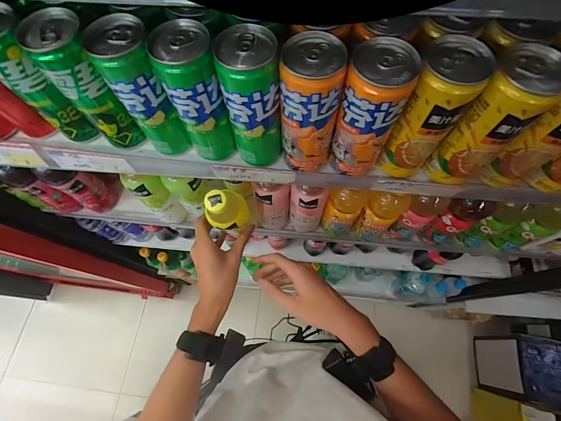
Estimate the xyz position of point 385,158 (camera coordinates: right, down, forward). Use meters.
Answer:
(0.122, -0.060, 0.334)

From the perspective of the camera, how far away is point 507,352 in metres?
1.151

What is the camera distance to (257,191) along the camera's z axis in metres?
0.442

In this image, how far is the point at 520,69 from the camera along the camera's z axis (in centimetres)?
22.7

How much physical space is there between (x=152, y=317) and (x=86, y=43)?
1544 millimetres

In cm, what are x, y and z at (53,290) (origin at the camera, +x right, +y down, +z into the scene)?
(-124.0, 43.9, 157.9)

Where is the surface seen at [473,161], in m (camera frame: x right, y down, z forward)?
(0.198, -0.050, 0.295)

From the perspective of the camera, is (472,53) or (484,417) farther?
(484,417)

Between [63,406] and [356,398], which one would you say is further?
[63,406]

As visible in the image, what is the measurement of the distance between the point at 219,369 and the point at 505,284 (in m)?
0.961

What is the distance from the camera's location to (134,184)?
17.63 inches

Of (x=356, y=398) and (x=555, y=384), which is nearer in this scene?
(x=356, y=398)

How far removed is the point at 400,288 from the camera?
1.006m

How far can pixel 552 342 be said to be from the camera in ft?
3.605

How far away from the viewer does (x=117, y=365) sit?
1424 mm

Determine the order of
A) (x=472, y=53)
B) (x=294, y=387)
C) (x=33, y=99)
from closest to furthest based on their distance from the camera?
(x=472, y=53) < (x=33, y=99) < (x=294, y=387)

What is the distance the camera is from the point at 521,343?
43.42 inches

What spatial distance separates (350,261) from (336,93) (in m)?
0.671

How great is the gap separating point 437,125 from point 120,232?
0.789m

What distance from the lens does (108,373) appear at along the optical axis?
1.403 metres

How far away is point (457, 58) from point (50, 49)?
343 mm

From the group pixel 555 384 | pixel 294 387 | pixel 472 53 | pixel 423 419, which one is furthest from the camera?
pixel 555 384

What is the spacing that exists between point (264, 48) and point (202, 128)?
0.108 meters
